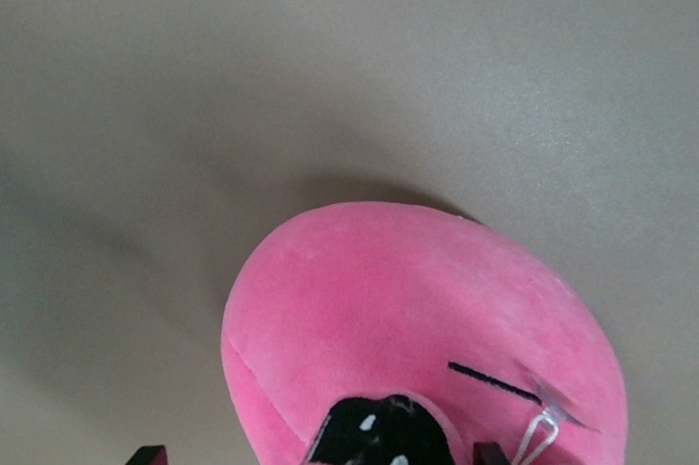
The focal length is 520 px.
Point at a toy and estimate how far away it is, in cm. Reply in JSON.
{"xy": [398, 337], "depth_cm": 21.8}
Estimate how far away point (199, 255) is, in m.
0.291
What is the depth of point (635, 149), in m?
0.249
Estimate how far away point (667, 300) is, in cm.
26.9
